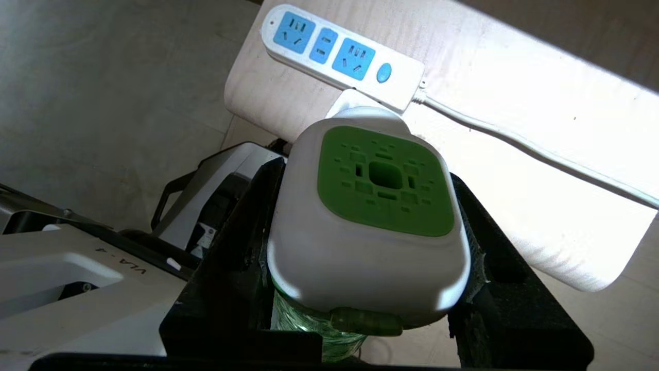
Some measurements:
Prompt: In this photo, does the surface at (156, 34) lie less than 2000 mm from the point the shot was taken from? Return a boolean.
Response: True

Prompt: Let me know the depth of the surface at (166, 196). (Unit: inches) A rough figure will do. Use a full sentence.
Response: The z-distance from the camera to the surface at (166, 196) is 38 in.

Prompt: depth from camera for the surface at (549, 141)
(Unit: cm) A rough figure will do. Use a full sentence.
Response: From where the picture was taken, the surface at (549, 141) is about 33 cm away.

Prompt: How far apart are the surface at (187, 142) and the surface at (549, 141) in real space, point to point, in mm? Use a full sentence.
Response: The estimated distance from the surface at (549, 141) to the surface at (187, 142) is 1144 mm.

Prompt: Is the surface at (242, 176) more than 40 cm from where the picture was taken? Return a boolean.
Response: True

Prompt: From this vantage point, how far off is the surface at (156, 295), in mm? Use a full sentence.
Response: The surface at (156, 295) lies at roughly 315 mm from the camera.

